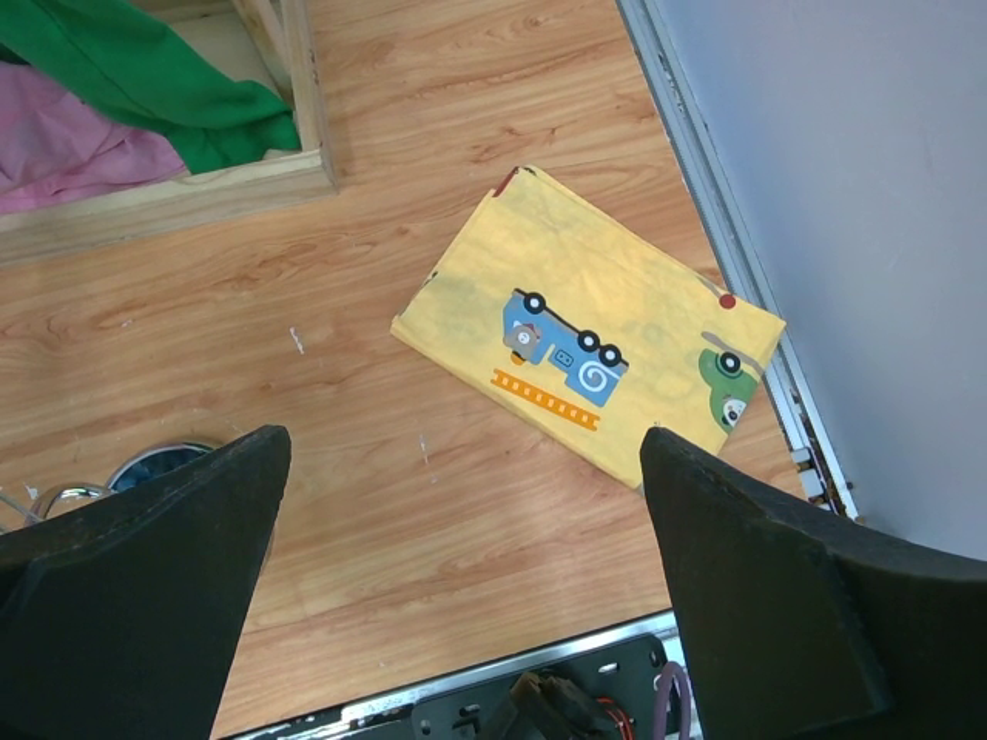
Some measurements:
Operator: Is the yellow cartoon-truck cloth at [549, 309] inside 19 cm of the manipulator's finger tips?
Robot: Nope
